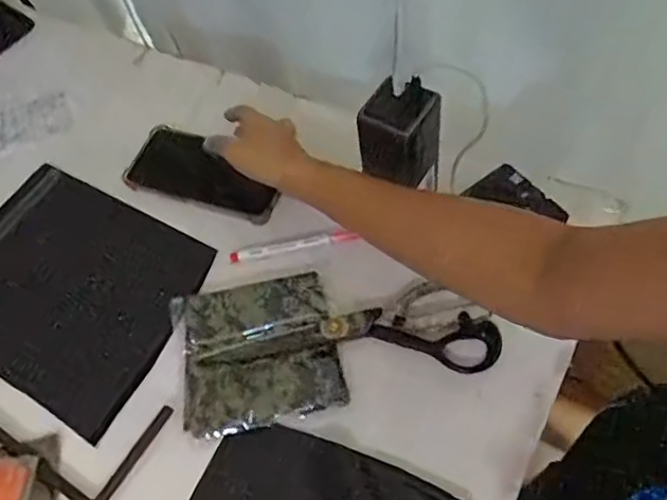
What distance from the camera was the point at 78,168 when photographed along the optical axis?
64.4 cm

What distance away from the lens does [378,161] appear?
0.50 m

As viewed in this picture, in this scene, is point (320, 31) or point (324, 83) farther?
point (320, 31)

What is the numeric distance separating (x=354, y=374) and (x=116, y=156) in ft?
1.18

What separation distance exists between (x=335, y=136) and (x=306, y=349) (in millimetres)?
271

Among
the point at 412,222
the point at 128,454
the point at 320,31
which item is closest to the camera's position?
the point at 412,222

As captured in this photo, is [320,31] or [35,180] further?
[320,31]

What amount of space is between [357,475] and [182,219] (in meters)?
0.30

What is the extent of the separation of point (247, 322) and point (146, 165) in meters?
0.22

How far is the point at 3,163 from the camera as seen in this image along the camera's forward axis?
664 mm

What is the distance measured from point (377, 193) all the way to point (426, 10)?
0.40 m

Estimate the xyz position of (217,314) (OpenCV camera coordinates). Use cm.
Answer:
(-10.1, 5.6, 52.9)

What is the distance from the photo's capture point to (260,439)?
473mm

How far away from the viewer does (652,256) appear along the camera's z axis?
333mm

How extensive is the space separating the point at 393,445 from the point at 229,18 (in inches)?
30.52

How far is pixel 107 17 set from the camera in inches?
41.79

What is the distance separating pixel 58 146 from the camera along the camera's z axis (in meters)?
0.66

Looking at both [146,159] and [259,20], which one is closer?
[146,159]

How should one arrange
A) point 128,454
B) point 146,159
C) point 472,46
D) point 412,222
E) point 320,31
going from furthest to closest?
1. point 320,31
2. point 472,46
3. point 146,159
4. point 128,454
5. point 412,222

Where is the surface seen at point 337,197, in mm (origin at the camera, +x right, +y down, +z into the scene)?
(3, -40, 467)

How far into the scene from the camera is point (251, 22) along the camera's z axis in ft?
3.21

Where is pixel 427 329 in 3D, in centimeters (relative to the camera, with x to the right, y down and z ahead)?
(7.7, 6.6, 50.3)

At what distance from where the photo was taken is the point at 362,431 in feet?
1.54
